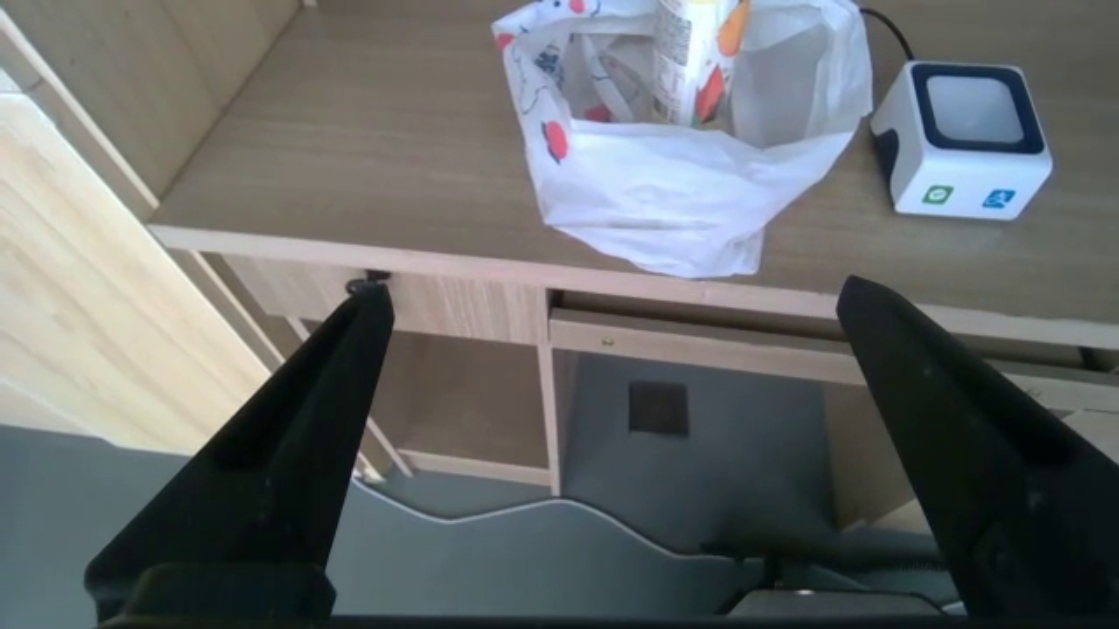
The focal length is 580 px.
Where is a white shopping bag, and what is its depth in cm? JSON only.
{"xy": [665, 175], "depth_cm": 37.8}
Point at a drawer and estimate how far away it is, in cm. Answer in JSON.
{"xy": [700, 324], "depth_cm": 52.5}
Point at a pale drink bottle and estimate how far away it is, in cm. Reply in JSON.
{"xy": [696, 44], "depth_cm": 43.3}
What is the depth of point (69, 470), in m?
1.10
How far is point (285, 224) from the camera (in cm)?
45.7
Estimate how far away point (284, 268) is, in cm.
50.9
